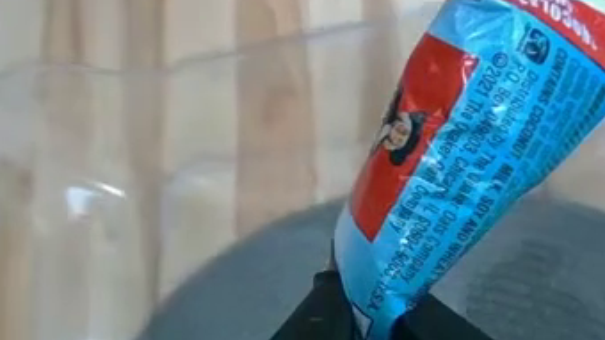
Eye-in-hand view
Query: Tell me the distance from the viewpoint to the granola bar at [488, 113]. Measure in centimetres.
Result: 8 centimetres.
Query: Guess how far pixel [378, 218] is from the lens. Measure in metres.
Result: 0.08 metres.
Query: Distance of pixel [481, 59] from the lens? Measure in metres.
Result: 0.08 metres.
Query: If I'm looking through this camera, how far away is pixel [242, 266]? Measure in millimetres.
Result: 275 millimetres.
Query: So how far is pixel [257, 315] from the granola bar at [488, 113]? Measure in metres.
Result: 0.21 metres.
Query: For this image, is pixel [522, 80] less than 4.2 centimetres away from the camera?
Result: No.
